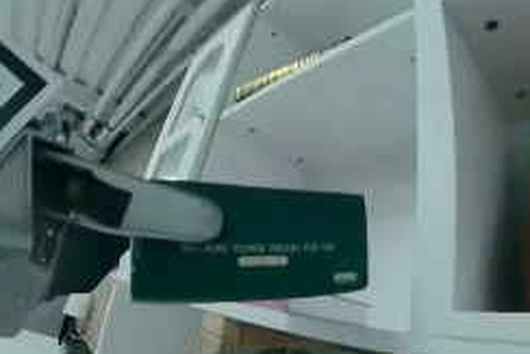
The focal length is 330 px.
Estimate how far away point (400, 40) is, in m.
0.344
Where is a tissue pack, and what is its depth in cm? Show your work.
Location: (246, 250)
Opposite edges: (249, 187), (249, 300)
Apparent size = 300 − 187 = 113 px
Real size ≈ 6.8 cm
Depth = focal length × real size ÷ apparent size = 330 × 6.8 ÷ 113 = 19.9 cm
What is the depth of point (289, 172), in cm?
68.8
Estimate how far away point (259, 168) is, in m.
0.635
